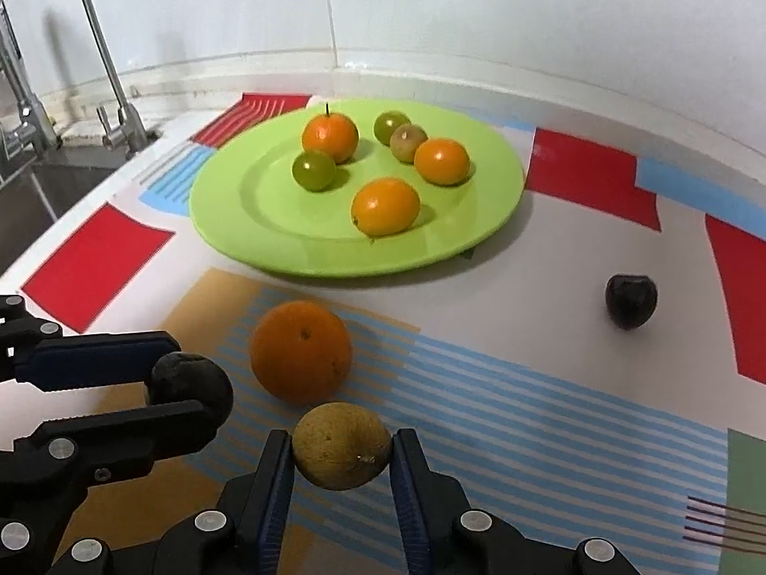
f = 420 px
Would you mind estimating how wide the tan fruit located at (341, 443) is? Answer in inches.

about 1.0 inches

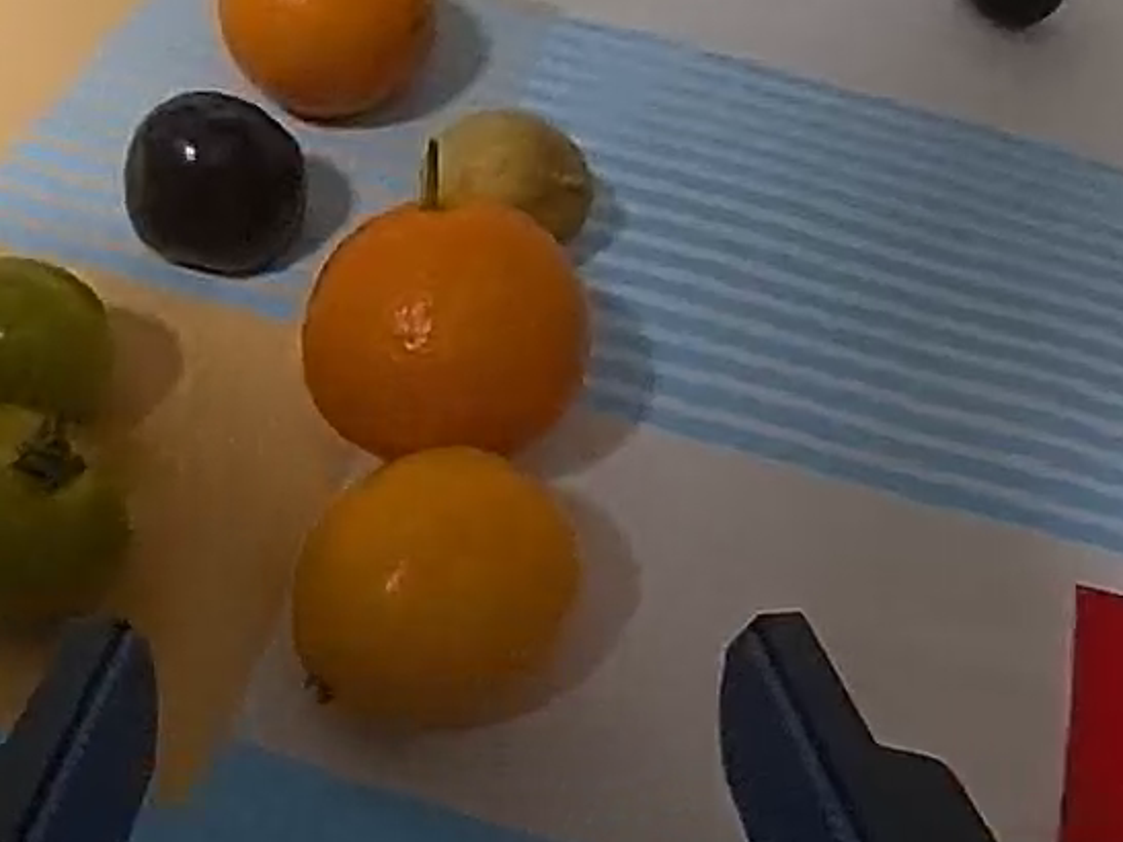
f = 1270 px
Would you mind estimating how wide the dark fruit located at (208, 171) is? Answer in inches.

about 1.2 inches

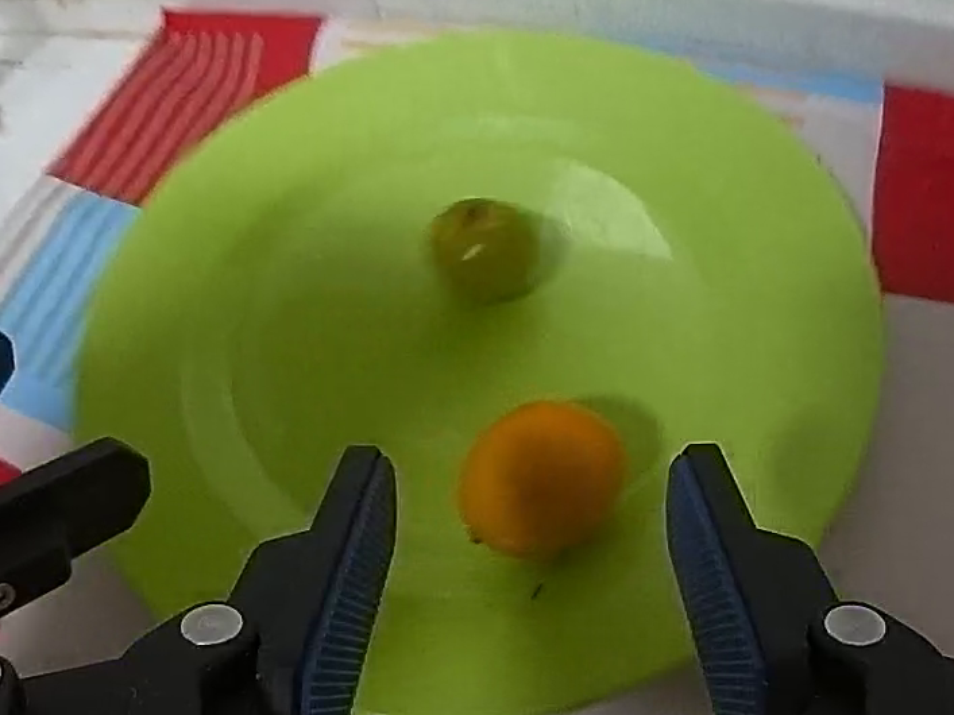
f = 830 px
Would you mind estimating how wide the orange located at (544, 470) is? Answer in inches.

about 1.3 inches

